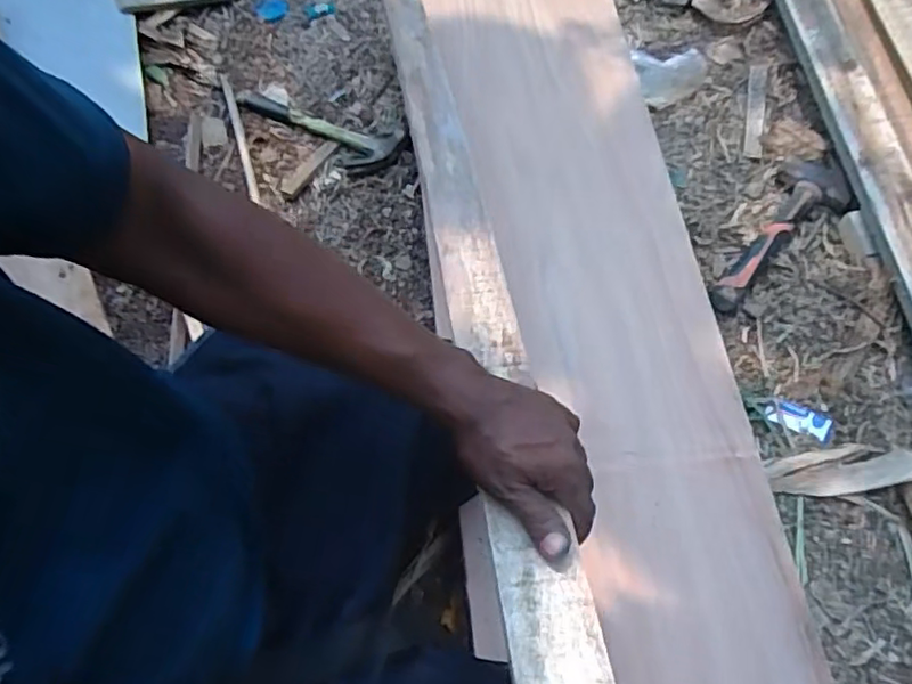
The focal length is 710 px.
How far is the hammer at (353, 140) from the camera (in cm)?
106.4
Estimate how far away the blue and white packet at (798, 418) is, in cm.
82.3
